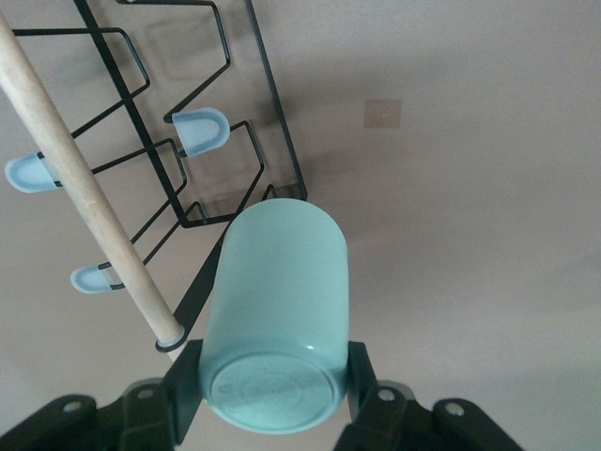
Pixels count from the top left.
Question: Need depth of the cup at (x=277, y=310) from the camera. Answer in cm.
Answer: 13.0 centimetres

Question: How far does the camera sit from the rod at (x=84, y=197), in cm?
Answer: 15.7 centimetres

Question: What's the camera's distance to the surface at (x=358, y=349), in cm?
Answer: 14.5 centimetres

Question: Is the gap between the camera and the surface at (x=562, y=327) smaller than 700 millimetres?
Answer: yes

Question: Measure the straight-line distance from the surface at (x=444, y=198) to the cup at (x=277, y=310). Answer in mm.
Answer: 252 millimetres

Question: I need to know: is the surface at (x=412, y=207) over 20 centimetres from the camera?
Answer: yes

